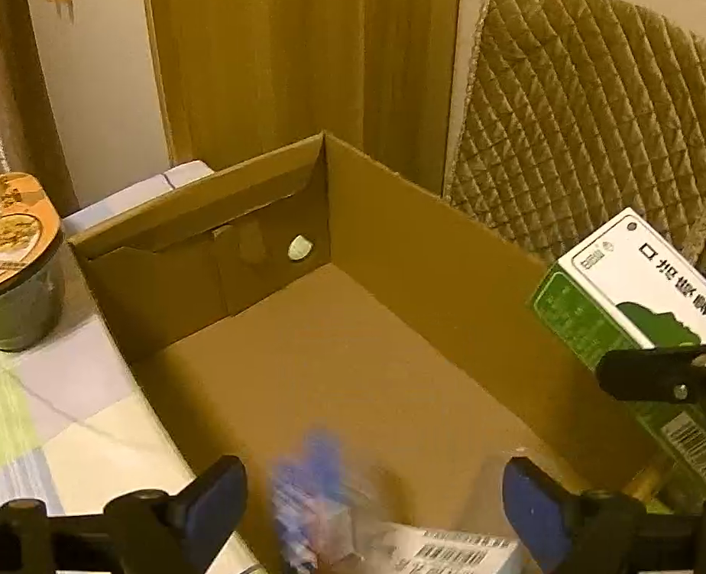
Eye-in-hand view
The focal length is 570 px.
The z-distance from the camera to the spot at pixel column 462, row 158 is 75.9 cm.
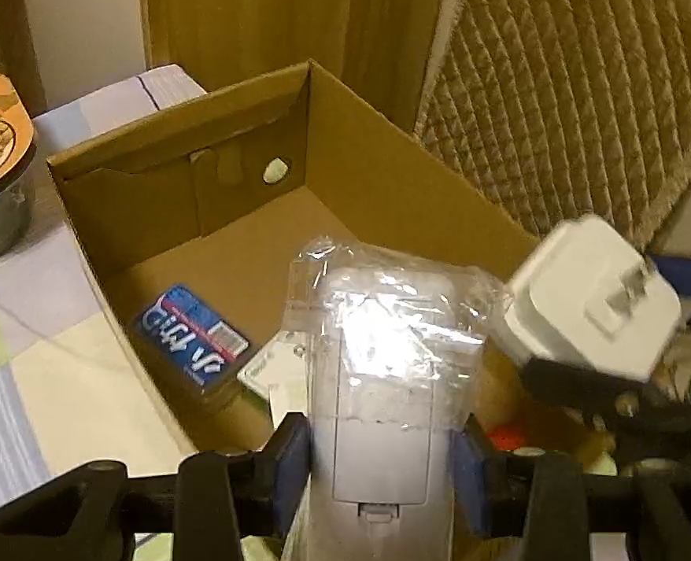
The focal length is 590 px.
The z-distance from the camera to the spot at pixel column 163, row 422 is 33.0 cm.
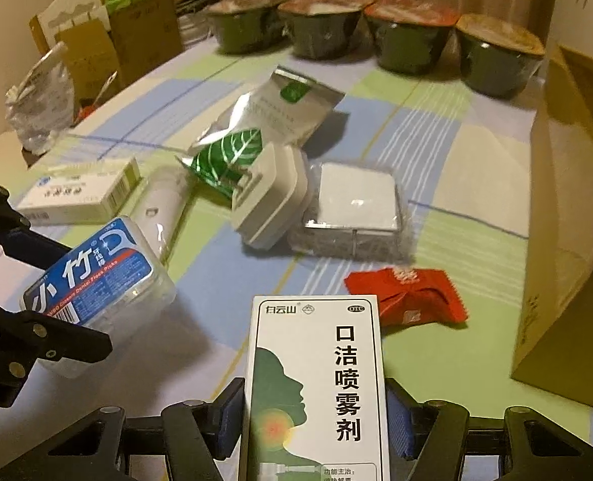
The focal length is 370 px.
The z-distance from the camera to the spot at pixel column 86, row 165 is 29.9 cm.
